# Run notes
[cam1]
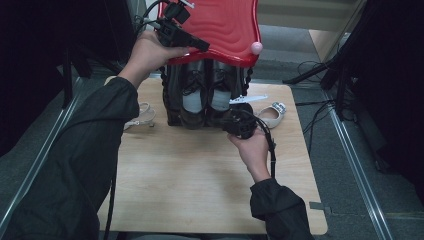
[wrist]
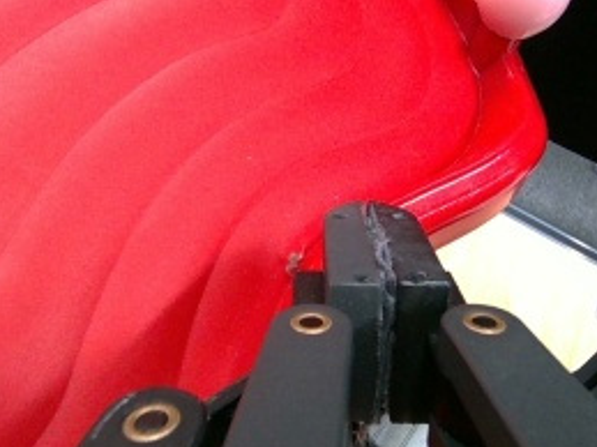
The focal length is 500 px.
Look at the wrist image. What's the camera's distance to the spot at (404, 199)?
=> ~13.5 cm
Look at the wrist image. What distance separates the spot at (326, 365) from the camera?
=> ~6.4 cm
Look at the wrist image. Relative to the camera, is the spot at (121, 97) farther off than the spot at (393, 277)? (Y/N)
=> Y
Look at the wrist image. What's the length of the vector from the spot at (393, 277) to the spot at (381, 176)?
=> ~7.0 cm
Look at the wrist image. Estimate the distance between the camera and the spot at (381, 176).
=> ~14.6 cm
